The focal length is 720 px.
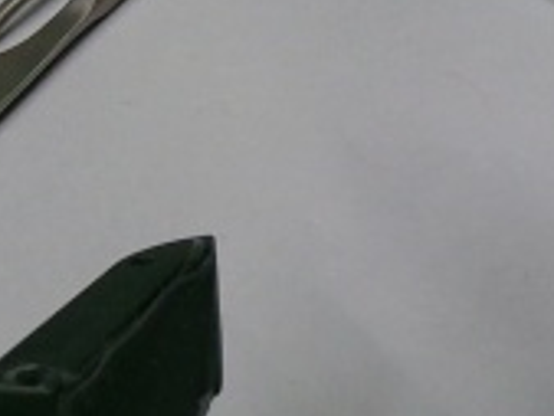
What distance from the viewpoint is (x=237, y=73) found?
211 millimetres

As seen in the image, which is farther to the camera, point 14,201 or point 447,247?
point 14,201

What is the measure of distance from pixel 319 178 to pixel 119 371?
112mm

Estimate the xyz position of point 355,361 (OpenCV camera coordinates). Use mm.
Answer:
(16, 31, 141)

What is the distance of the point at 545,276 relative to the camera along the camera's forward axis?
0.469ft

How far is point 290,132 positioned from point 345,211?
3.2 cm

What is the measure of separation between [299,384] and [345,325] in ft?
0.050

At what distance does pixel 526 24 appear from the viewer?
19.8 centimetres

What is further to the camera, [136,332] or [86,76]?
[86,76]

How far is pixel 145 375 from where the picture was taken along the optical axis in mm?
75

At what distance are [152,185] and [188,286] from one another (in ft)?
0.351

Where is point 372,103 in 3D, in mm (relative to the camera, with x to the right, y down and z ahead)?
(26, -28, 190)

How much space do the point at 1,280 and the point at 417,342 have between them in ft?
0.321

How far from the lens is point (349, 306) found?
0.494 ft

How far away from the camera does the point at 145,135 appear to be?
0.663ft

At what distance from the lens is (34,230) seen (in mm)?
188

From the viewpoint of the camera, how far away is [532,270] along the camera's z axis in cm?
14.5

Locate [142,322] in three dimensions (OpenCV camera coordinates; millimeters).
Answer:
(-13, 11, 75)

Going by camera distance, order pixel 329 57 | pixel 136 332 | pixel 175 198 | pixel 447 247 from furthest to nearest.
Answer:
pixel 329 57 > pixel 175 198 > pixel 447 247 > pixel 136 332

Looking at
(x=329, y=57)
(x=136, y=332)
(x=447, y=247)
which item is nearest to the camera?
(x=136, y=332)

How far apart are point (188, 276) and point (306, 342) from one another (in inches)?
2.65

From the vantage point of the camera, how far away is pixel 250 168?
185 millimetres
